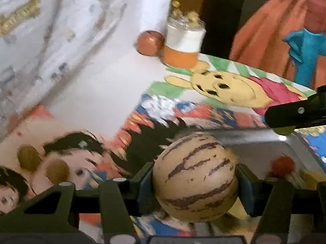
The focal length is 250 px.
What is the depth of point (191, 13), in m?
0.433
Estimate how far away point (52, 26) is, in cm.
26.4
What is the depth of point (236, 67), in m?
0.594
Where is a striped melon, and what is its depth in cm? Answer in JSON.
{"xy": [196, 176], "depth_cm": 12.2}
